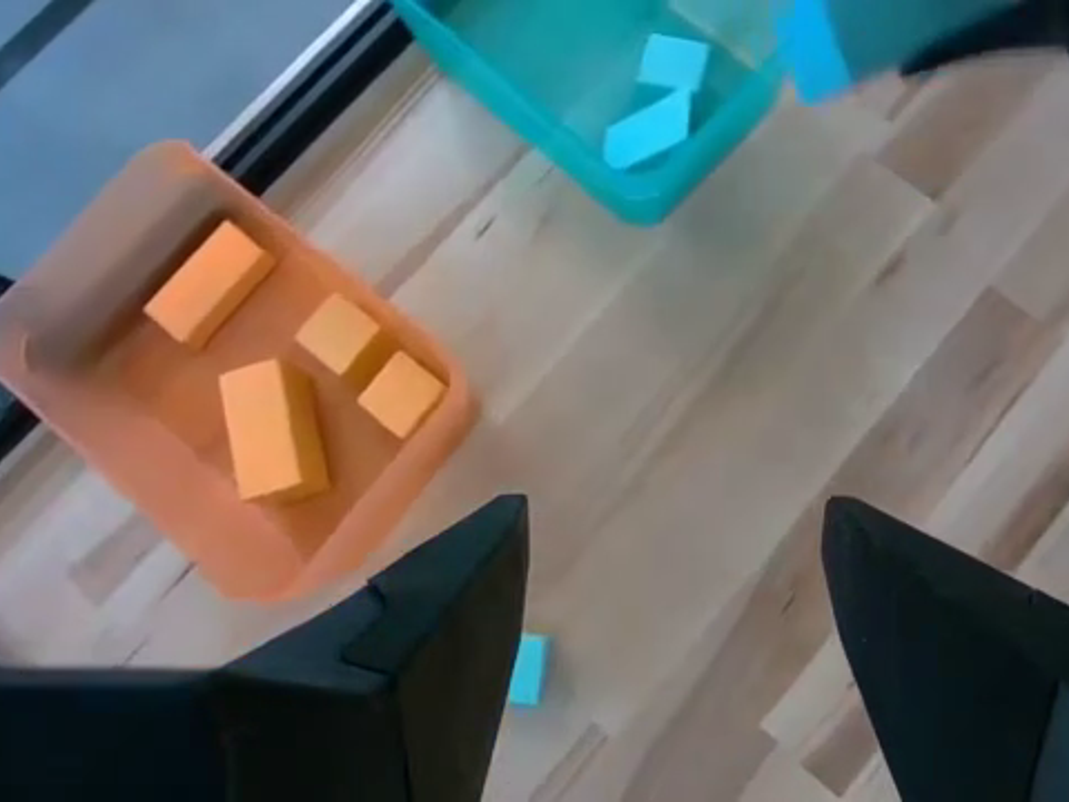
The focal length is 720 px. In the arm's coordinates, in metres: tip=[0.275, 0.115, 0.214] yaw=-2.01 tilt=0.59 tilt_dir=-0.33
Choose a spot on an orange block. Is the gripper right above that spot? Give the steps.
Orange block: pixel (223, 268)
Spot straight below the gripper: (682, 564)
Offset right in the image ≈ -0.223 m
Offset up in the image ≈ 0.143 m
Image right, in the arm's axes = (cos(yaw), sin(yaw)) = (cos(-2.01), sin(-2.01)) = (-0.425, -0.905)
Image up, in the arm's axes = (-sin(yaw), cos(yaw)) = (0.905, -0.425)
Move = offset right × image right + offset up × image up = -0.223 × (-0.425, -0.905) + 0.143 × (0.905, -0.425) = (0.224, 0.141) m
Target = tip + move = (0.275, 0.115) + (0.224, 0.141) = (0.499, 0.256) m
Length of the move = √(0.224² + 0.141²) = 0.265 m
Lined up (within 0.02 m)? 0.265 ≥ 0.02, so no
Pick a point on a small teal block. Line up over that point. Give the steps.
Small teal block: pixel (535, 667)
Spot straight below the gripper: (682, 564)
Offset right in the image ≈ -0.065 m
Offset up in the image ≈ -0.044 m
Image right, in the arm's axes = (cos(yaw), sin(yaw)) = (cos(-2.01), sin(-2.01)) = (-0.425, -0.905)
Image up, in the arm's axes = (-sin(yaw), cos(yaw)) = (0.905, -0.425)
Move = offset right × image right + offset up × image up = -0.065 × (-0.425, -0.905) + (-0.044) × (0.905, -0.425) = (-0.012, 0.078) m
Target = tip + move = (0.275, 0.115) + (-0.012, 0.078) = (0.263, 0.193) m
Length of the move = √((-0.012)² + 0.078²) = 0.079 m
Lined up before the move (within 0.02 m)? 0.079 ≥ 0.02, so no
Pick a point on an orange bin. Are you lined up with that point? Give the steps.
Orange bin: pixel (110, 379)
Spot straight below the gripper: (682, 564)
Offset right in the image ≈ -0.285 m
Offset up in the image ≈ 0.092 m
Image right, in the arm's axes = (cos(yaw), sin(yaw)) = (cos(-2.01), sin(-2.01)) = (-0.425, -0.905)
Image up, in the arm's axes = (-sin(yaw), cos(yaw)) = (0.905, -0.425)
Move = offset right × image right + offset up × image up = -0.285 × (-0.425, -0.905) + 0.092 × (0.905, -0.425) = (0.204, 0.219) m
Target = tip + move = (0.275, 0.115) + (0.204, 0.219) = (0.479, 0.334) m
Length of the move = √(0.204² + 0.219²) = 0.299 m
Lined up (within 0.02 m)? 0.299 ≥ 0.02, so no
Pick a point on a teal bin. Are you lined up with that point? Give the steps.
Teal bin: pixel (540, 56)
Spot straight below the gripper: (682, 564)
Offset right in the image ≈ -0.070 m
Offset up in the image ≈ 0.263 m
Image right, in the arm's axes = (cos(yaw), sin(yaw)) = (cos(-2.01), sin(-2.01)) = (-0.425, -0.905)
Image up, in the arm's axes = (-sin(yaw), cos(yaw)) = (0.905, -0.425)
Move = offset right × image right + offset up × image up = -0.070 × (-0.425, -0.905) + 0.263 × (0.905, -0.425) = (0.268, -0.048) m
Target = tip + move = (0.275, 0.115) + (0.268, -0.048) = (0.543, 0.067) m
Length of the move = √(0.268² + (-0.048)²) = 0.272 m
Lined up (within 0.02 m)? 0.272 ≥ 0.02, so no
